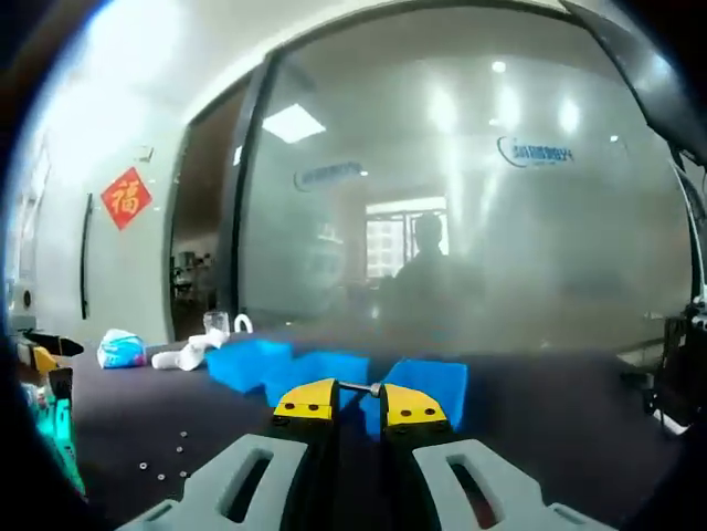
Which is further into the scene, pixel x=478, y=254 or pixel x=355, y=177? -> Pixel x=355, y=177
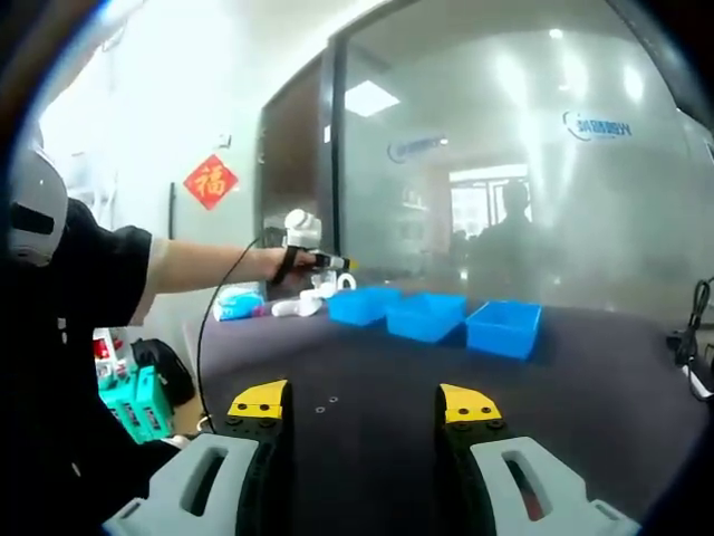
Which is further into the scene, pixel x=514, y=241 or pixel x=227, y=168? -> Pixel x=227, y=168
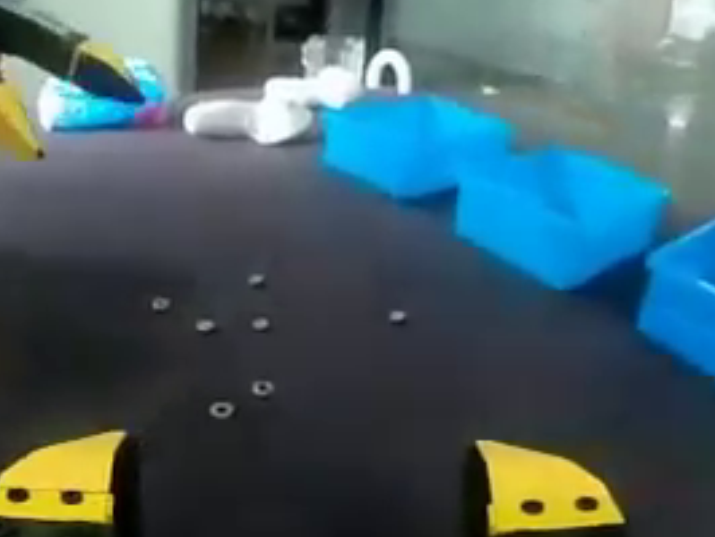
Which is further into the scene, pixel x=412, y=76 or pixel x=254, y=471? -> Pixel x=412, y=76
